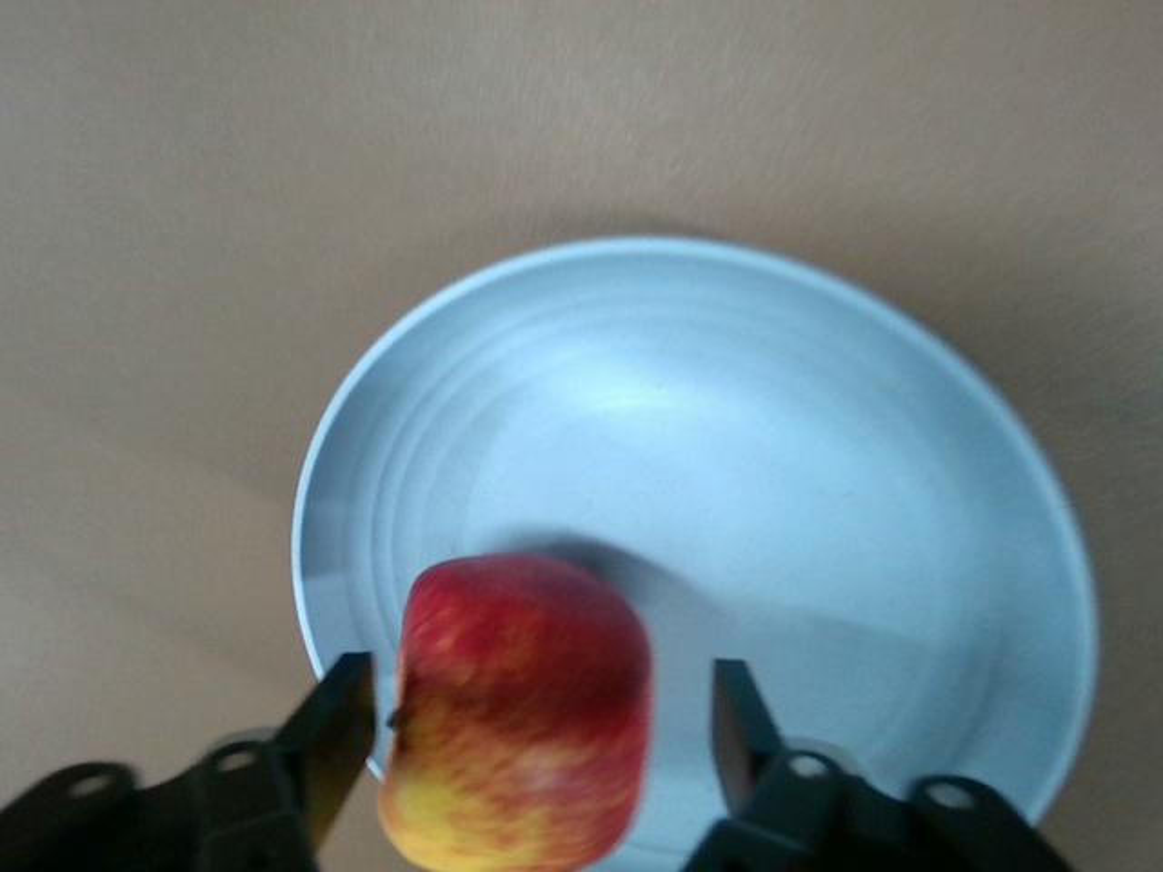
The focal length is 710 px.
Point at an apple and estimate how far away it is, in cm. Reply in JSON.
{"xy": [515, 771], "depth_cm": 13.9}
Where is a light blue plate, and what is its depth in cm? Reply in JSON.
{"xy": [709, 422], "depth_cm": 17.4}
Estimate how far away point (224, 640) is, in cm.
25.3
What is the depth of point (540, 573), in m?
0.166
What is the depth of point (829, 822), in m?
0.098
